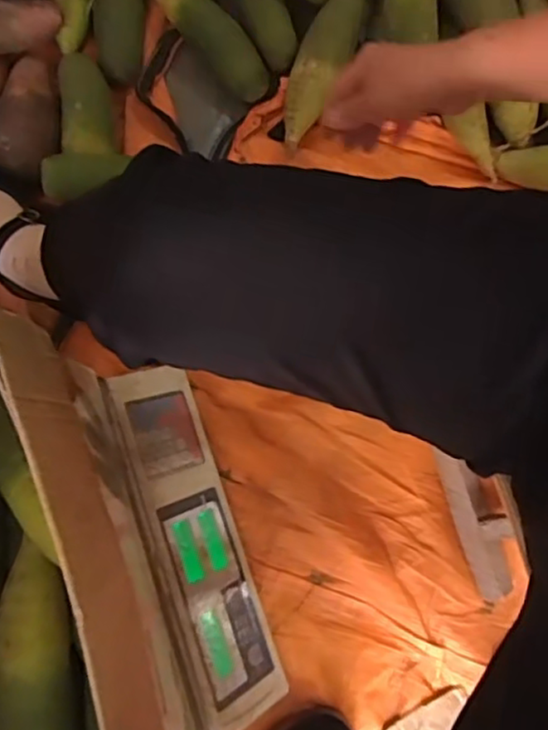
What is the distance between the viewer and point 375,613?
0.682 metres

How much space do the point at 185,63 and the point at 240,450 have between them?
0.462 m

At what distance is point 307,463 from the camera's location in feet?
2.278

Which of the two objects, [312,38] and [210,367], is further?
[312,38]

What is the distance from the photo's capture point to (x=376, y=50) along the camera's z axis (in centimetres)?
45.7

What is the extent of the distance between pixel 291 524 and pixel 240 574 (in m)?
0.070

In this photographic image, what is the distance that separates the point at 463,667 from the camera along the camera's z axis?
661 millimetres

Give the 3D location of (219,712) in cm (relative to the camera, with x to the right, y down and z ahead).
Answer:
(-4.8, 30.0, 60.1)

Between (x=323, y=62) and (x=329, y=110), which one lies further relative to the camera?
(x=323, y=62)

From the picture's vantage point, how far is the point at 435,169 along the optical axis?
2.458 feet

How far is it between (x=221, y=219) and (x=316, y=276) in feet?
0.202

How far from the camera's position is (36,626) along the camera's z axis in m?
0.450

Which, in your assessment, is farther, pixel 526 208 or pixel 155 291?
pixel 526 208

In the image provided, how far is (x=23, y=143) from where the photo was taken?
669 millimetres

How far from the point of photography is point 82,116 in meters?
0.691

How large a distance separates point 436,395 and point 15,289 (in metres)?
0.449

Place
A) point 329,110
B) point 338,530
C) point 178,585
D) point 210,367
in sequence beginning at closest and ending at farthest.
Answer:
1. point 210,367
2. point 329,110
3. point 178,585
4. point 338,530

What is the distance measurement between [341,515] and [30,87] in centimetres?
57.7

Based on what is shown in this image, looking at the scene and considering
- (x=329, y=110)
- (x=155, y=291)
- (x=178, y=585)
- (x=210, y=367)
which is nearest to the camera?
(x=155, y=291)

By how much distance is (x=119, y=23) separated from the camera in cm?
71.3

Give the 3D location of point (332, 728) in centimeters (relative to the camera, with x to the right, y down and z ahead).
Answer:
(5.4, 32.8, 62.8)

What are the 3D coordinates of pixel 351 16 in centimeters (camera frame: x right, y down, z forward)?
(8.7, -39.5, 69.3)

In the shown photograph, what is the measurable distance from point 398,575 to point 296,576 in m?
0.102
